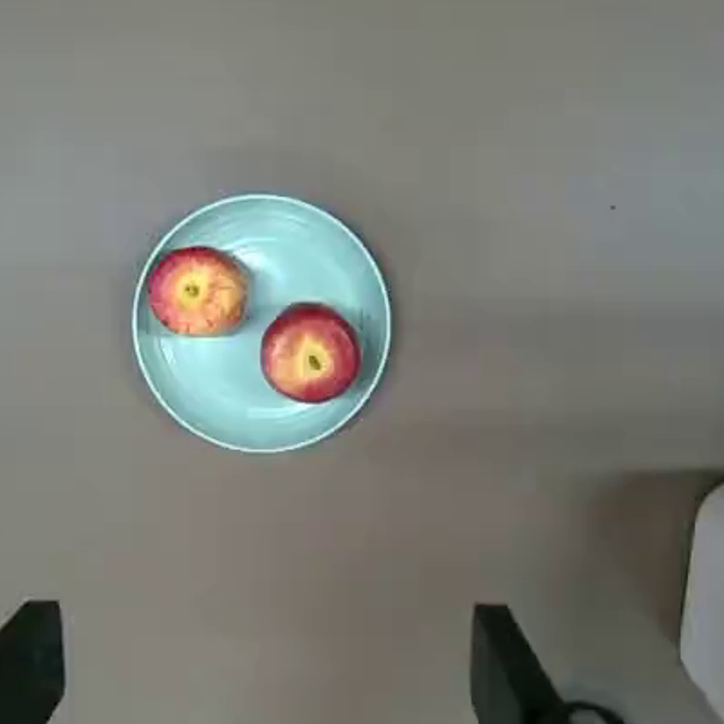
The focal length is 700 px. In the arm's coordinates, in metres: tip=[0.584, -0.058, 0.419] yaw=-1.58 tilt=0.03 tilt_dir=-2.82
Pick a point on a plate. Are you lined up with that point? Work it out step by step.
Plate: at (260, 405)
Going straight down, the gripper lands at: (300, 384)
Gap right in the image ~ -0.034 m
Gap up in the image ~ -0.026 m
Image right, in the arm's axes = (cos(yaw), sin(yaw)) = (cos(-1.58), sin(-1.58)) = (-0.009, -1.000)
Image up, in the arm's axes = (-sin(yaw), cos(yaw)) = (1.000, -0.009)
Move = gap right * image right + gap up * image up = -0.034 * (-0.009, -1.000) + (-0.026) * (1.000, -0.009) = (-0.026, 0.034) m
New position = tip + move = (0.584, -0.058) + (-0.026, 0.034) = (0.558, -0.024) m
Distance to move = sqrt((-0.026)**2 + 0.034**2) = 0.043 m
Lined up (within 0.02 m)? 0.043 >= 0.02, so no
